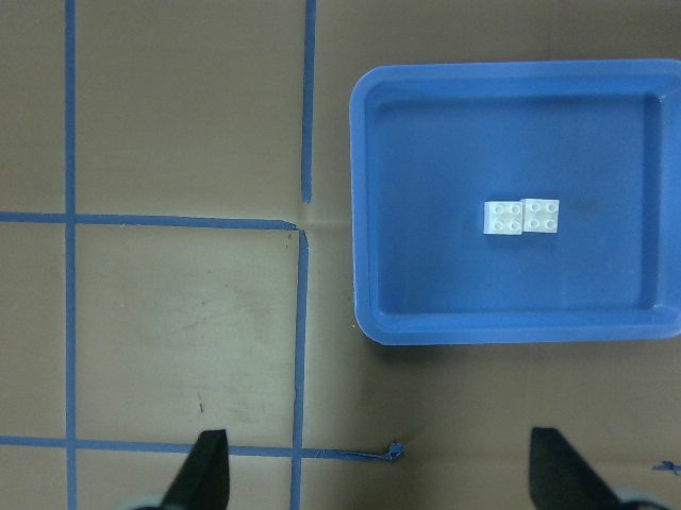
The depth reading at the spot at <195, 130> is 49.6cm.
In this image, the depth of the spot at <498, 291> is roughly 50.3cm.
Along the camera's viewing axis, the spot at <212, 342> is 51.2cm out.
